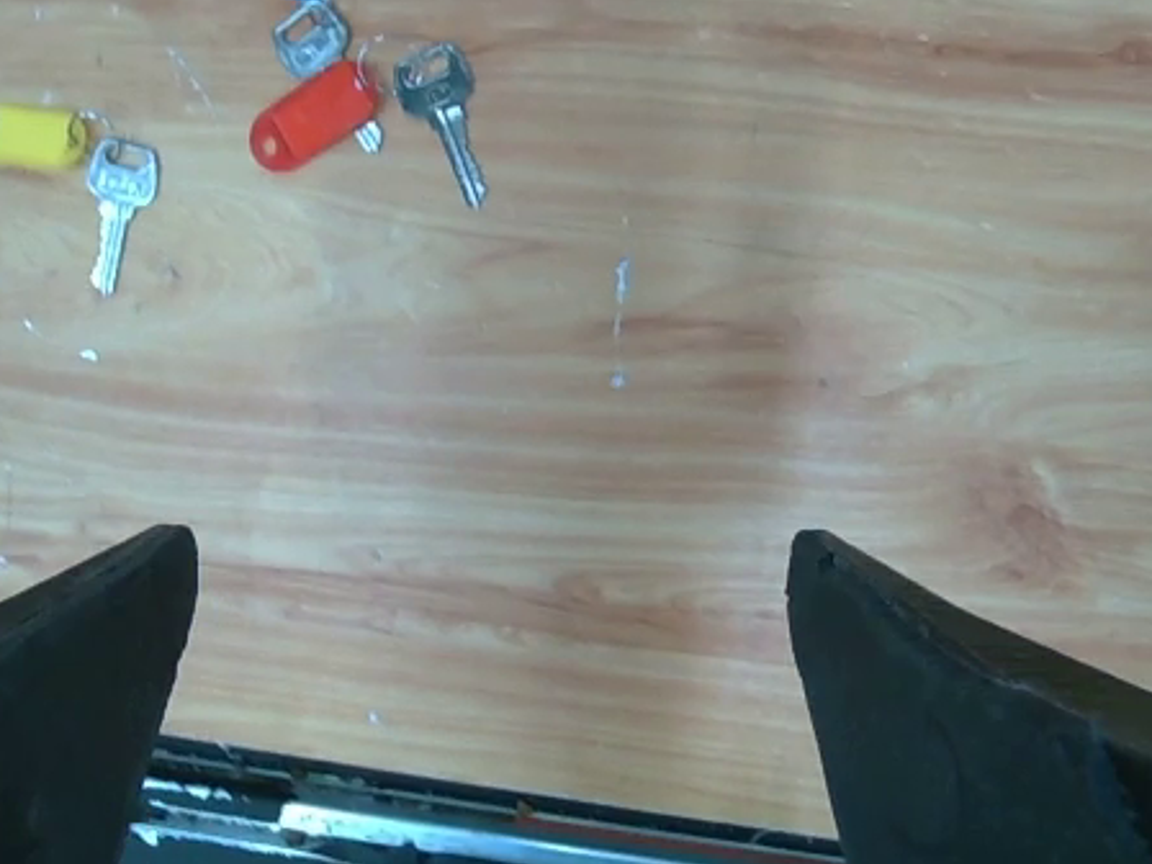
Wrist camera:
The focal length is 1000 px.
Question: Say the depth of the silver key seen at (x=430, y=78). Measure in centimetres. Return JSON.
Answer: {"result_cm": 32.5}

Question: Determine the physical width of the red key seen at (x=335, y=104). Measure in centimetres. Return JSON.
Answer: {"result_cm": 2.2}

Question: How long would the red key seen at (x=335, y=104) be if I held it up to a ruler (centimetres)? Return JSON.
Answer: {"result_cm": 4.7}

Question: Tell me the distance from the viewpoint to the yellow-tagged key seen at (x=37, y=137). Measure in centimetres. Return JSON.
Answer: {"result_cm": 34.5}

Question: Taking depth into account, what's the distance between the silver key seen at (x=430, y=78) and the yellow-tagged key seen at (x=37, y=137) (centimetres)? Return JSON.
Answer: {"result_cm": 14.1}

